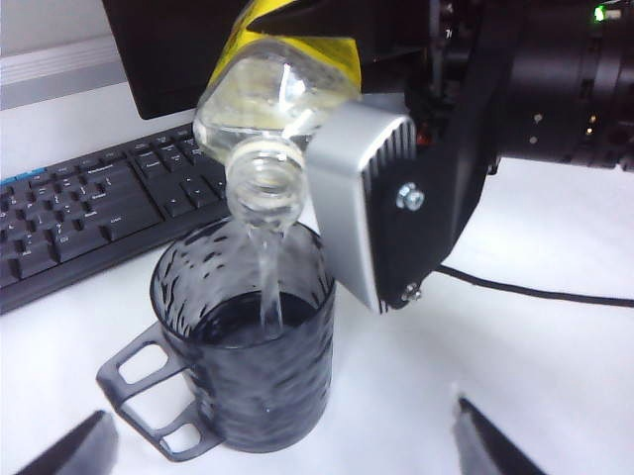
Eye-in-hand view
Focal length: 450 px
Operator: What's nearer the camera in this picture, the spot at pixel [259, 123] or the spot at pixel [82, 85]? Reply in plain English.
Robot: I'd say the spot at pixel [259, 123].
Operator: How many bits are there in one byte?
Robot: Eight bits.
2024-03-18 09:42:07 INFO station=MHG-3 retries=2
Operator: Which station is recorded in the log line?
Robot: MHG-3
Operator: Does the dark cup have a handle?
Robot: Yes, it does.
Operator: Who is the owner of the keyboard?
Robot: The photo cannot show that.
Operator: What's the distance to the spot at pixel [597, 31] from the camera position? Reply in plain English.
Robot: Approximately 13.8 centimeters.
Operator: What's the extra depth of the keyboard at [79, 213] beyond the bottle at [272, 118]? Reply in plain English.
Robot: I'd say 17.5 centimeters.
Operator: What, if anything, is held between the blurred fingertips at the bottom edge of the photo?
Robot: Those fingertips are open and are not holding anything.
